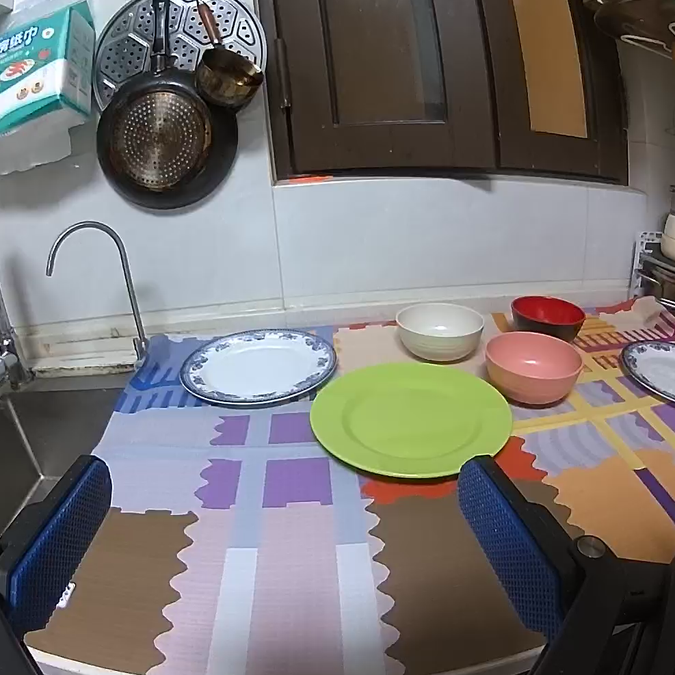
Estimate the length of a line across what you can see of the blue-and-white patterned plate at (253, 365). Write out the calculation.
True size ≈ 21.7 cm
Opposite edges: (180, 371), (335, 363)
Size in pixels = √((335 − 180)² + (371 − 363)²) = 155 px
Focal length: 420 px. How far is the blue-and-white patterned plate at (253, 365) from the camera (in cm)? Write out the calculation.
Depth = focal length × true size ÷ size in pixels = 420 × 21.7 ÷ 155 = 58.8 cm
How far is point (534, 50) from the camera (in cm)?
56.0
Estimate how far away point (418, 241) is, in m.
0.650
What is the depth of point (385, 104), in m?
0.611
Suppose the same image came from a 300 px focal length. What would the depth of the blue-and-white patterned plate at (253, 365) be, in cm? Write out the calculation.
Depth = focal length × true size ÷ size in pixels = 300 × 21.7 ÷ 155 = 42.0 cm
